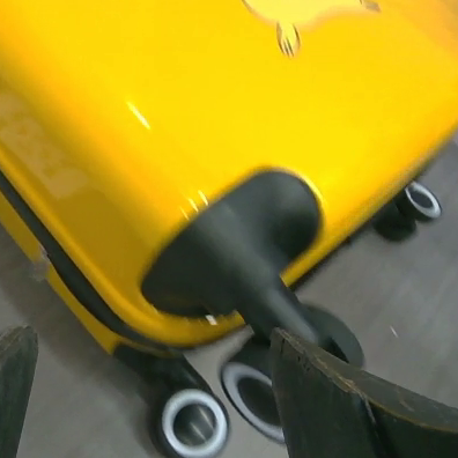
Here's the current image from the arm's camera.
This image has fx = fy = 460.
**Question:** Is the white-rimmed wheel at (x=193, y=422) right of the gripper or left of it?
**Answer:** Right

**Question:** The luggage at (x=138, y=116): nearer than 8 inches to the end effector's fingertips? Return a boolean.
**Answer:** True

